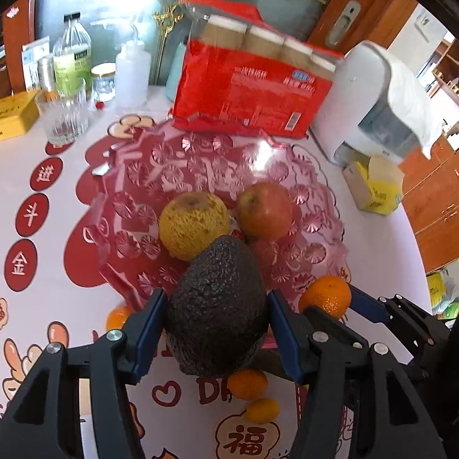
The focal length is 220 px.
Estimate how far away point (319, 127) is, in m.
0.398
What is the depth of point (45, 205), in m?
0.213
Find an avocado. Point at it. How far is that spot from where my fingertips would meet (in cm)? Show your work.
Where the fingertips would meet: pixel (213, 296), depth ≈ 13.1 cm
Avocado: pixel (216, 317), depth ≈ 9.1 cm
Forward = object depth - fingertip depth = 9.1 - 13.1 = -4.0 cm
Right of the fingertips ≈ 0.1 cm
Down from the fingertips ≈ -0.1 cm
Distance = √(forward² + right² + down²) = √((-4.0)² + 0.1² + (-0.1)²) = 4.0 cm
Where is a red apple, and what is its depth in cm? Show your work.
Location: (263, 208)
Opposite edges: (264, 182), (264, 239)
Span in pixels = 239 - 182 = 57 px
Actual span ≈ 6.4 cm
Depth = focal length × actual span / span in pixels = 220 × 6.4 / 57 = 24.7 cm
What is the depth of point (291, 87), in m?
0.277
